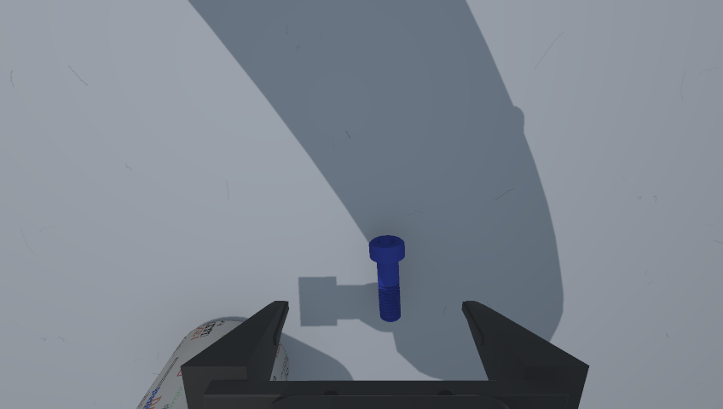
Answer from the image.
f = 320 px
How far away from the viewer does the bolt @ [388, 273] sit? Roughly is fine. 167 millimeters
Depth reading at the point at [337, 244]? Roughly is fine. 177 millimeters
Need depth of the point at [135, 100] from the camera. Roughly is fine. 150 millimeters
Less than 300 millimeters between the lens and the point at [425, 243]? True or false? True
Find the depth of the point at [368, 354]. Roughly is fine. 200 millimeters
